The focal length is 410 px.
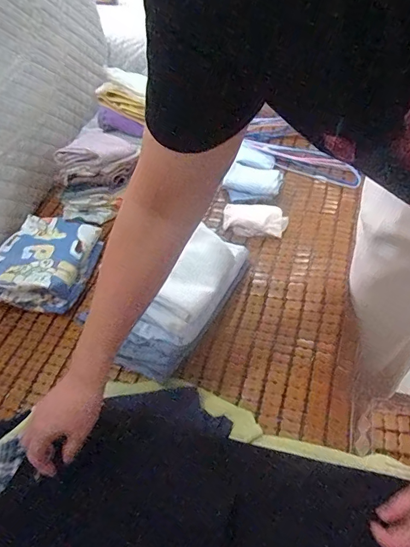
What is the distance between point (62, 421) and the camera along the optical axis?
46.1 cm

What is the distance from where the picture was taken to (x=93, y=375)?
0.45 metres

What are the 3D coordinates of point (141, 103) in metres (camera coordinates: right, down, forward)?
(-0.159, -0.421, 1.031)

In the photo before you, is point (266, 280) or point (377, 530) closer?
point (377, 530)

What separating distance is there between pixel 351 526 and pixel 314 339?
267mm

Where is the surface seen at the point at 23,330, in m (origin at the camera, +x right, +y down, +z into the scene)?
(-0.330, 0.105, 0.728)

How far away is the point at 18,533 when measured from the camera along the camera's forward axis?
1.560ft

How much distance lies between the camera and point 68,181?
867mm

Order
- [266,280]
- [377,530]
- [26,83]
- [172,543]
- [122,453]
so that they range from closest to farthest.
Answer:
[377,530]
[172,543]
[122,453]
[266,280]
[26,83]

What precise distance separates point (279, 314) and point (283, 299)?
0.03 m

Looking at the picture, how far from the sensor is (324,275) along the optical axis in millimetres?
734

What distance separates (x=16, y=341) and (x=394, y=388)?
0.82 metres

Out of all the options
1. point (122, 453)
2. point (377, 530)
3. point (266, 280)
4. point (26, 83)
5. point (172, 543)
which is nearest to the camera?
point (377, 530)

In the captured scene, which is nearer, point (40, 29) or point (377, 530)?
point (377, 530)

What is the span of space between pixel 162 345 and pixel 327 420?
26.8 centimetres

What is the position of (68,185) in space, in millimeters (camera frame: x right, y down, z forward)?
(-291, -187, 871)

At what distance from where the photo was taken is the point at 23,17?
96.3 centimetres

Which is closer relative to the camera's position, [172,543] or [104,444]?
[172,543]

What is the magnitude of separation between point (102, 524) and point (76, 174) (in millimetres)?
657

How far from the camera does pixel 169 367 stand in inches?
24.82

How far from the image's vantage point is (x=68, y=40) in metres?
1.10

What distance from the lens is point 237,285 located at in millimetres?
754

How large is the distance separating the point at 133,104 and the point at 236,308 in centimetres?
60.9
